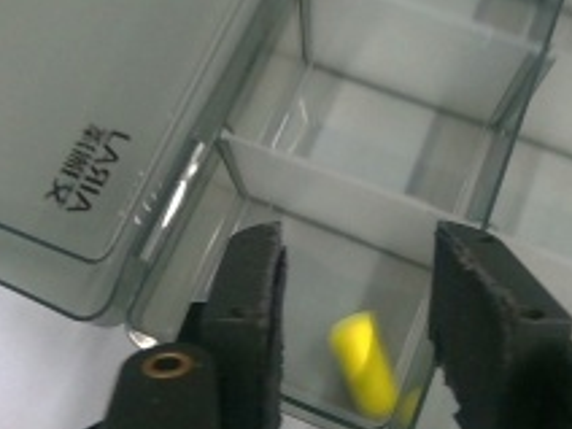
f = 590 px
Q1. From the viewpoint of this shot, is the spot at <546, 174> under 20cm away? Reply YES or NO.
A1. YES

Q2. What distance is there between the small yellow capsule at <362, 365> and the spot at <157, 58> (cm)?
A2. 11.5cm

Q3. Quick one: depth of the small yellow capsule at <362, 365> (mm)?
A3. 145mm

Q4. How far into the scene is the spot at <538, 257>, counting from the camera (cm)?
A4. 12.4cm

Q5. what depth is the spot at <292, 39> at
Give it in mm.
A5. 178mm

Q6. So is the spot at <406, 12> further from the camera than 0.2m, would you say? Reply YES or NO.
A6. NO

